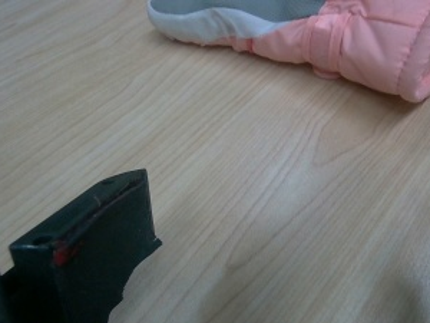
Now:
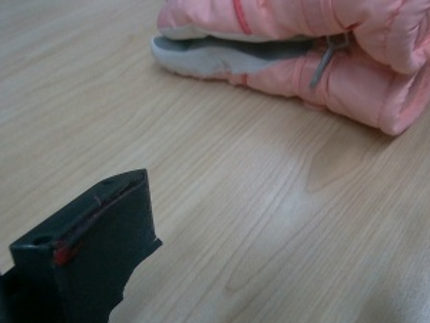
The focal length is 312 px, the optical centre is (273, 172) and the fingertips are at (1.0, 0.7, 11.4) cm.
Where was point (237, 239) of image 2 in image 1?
[238, 214]
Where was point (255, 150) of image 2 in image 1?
[259, 120]
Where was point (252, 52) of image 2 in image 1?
[259, 12]
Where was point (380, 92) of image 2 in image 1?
[401, 53]
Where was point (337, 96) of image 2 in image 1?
[352, 61]
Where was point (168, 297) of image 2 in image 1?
[165, 275]
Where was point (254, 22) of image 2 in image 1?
out of view
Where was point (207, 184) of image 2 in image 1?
[207, 156]
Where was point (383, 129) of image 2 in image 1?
[403, 96]
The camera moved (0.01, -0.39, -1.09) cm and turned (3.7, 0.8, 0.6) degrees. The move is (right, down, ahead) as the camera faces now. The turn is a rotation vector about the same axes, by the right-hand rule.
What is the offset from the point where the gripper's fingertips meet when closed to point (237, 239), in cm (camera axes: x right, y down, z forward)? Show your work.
Match in image 1: (238, 214)
Lens distortion: small
Without the rotation = (238, 214) rotated by (-3.7, -0.8, -0.6) degrees = (234, 235)
Disparity in y = 235 - 239 = -4 px, too small to triangulate
Depth ~ 14.2 cm
Right of the camera = (x - centre x) * depth / focal length = (237 - 273) * 14.2 / 312 = -1.6 cm
Down from the camera = (y - centre y) * depth / focal length = (239 - 172) * 14.2 / 312 = 3.0 cm
From the fingertips = (right, down, depth) - fingertips = (-1.6, 3.0, 14.2) - (1.0, 0.7, 11.4) = (-2.6, 2.3, 2.8) cm
Between the fingers? no
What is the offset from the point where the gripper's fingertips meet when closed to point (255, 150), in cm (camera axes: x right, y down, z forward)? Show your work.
Match in image 1: (259, 120)
Lens distortion: small
Without the rotation = (259, 120) rotated by (-3.7, -0.8, -0.6) degrees = (254, 141)
Disparity in y = 141 - 150 = -9 px, too small to triangulate
Depth ~ 17.6 cm
Right of the camera = (x - centre x) * depth / focal length = (255 - 273) * 17.6 / 312 = -1.0 cm
Down from the camera = (y - centre y) * depth / focal length = (150 - 172) * 17.6 / 312 = -1.2 cm
From the fingertips = (right, down, depth) - fingertips = (-1.0, -1.2, 17.6) - (1.0, 0.7, 11.4) = (-2.0, -1.9, 6.2) cm
Between the fingers? no
